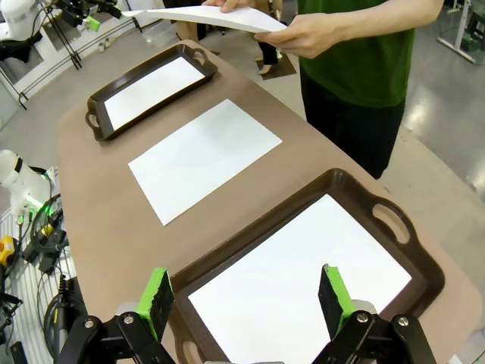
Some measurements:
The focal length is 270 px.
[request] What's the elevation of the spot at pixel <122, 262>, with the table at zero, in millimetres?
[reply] 0 millimetres
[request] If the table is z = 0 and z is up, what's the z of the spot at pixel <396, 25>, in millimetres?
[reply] 222 millimetres
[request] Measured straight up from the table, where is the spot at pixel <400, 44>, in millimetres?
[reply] 146 millimetres
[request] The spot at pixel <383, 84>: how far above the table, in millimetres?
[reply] 41 millimetres
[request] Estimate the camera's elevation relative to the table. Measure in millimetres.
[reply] 428 millimetres
